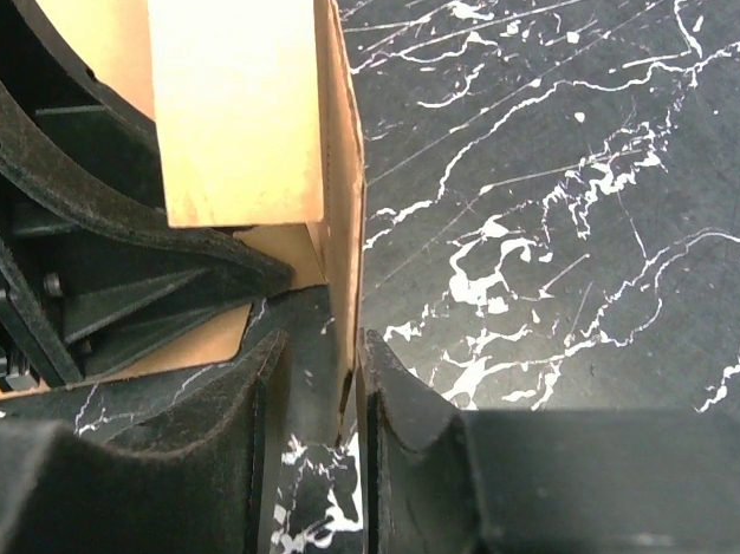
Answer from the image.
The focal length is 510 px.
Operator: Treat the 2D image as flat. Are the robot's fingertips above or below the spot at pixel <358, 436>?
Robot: above
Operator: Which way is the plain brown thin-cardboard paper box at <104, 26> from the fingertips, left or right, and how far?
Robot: left: 11.5 centimetres
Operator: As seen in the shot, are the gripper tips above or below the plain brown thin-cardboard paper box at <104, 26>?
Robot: below
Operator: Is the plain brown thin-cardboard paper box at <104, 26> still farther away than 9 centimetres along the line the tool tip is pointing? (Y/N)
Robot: Y
